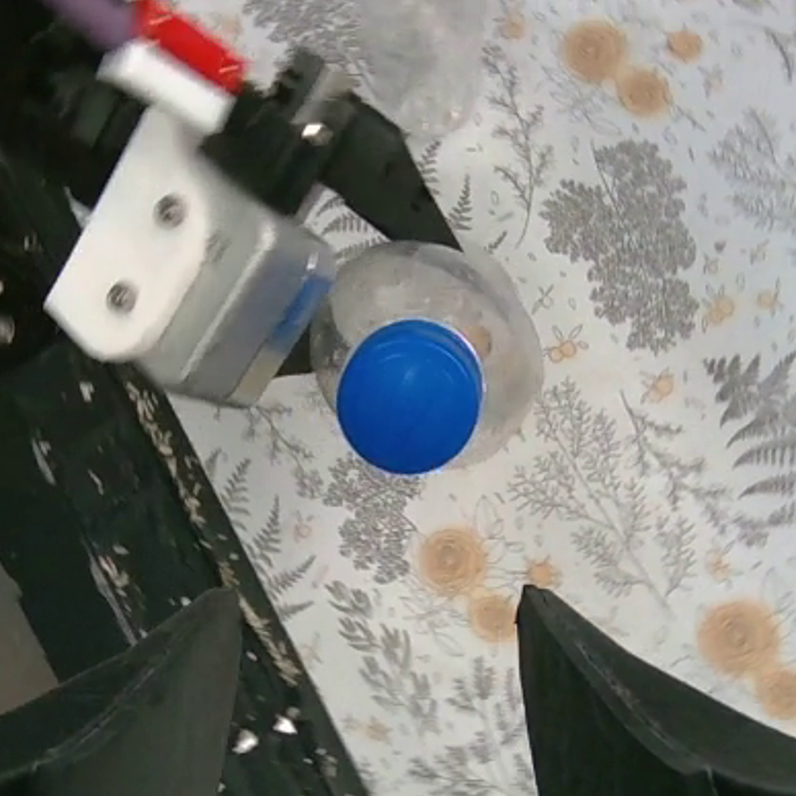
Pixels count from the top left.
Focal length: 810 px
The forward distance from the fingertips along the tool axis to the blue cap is 39 millimetres.
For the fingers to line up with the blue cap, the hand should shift 6 millimetres to the right.
